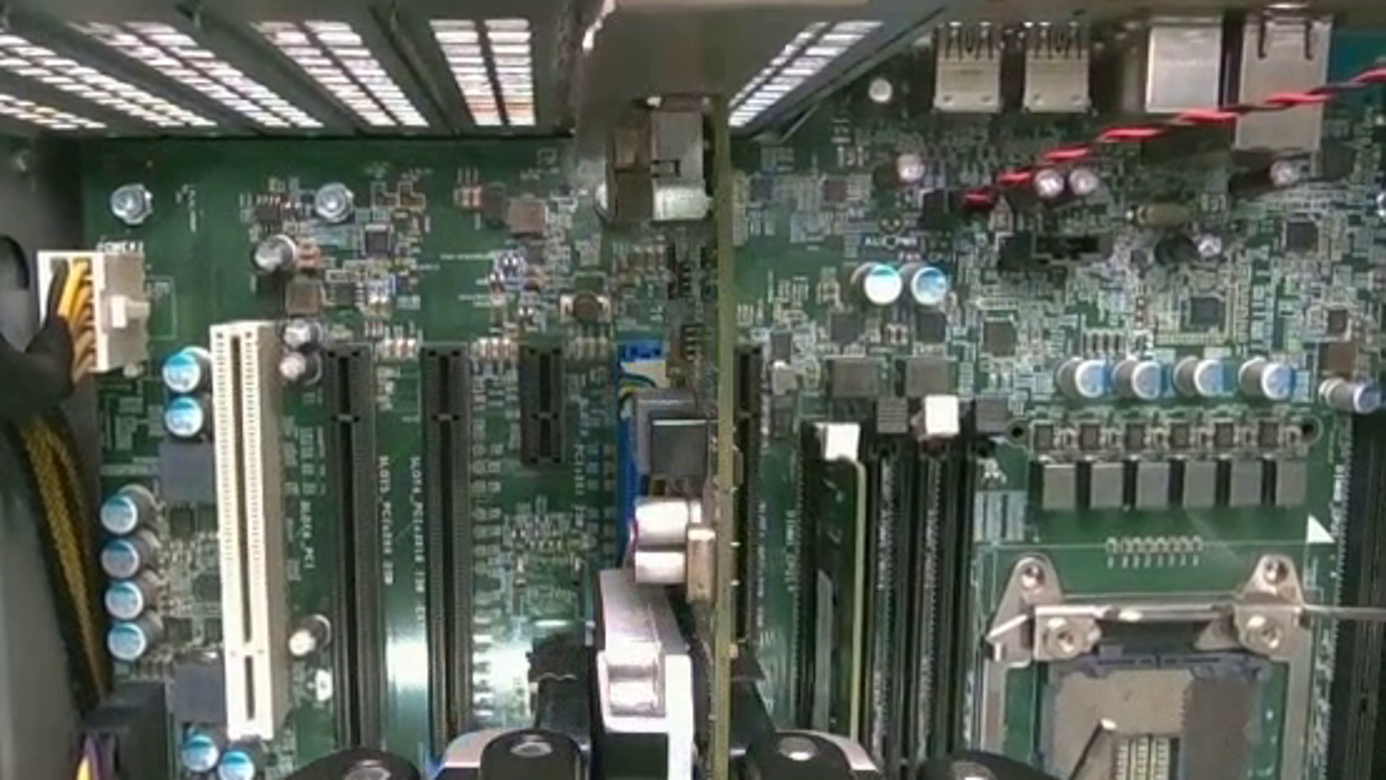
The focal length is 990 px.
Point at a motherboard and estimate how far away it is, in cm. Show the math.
Location: (1039, 426)
Edges: (99, 409), (1346, 482)
Size in the image = √((1346 − 99)² + (482 − 409)²) = 1249 px
True size ≈ 27.5 cm
Distance = focal length × true size ÷ size in the image = 990 × 27.5 ÷ 1249 = 21.8 cm
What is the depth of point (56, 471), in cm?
19.2
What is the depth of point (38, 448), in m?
0.187
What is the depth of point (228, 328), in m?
0.193
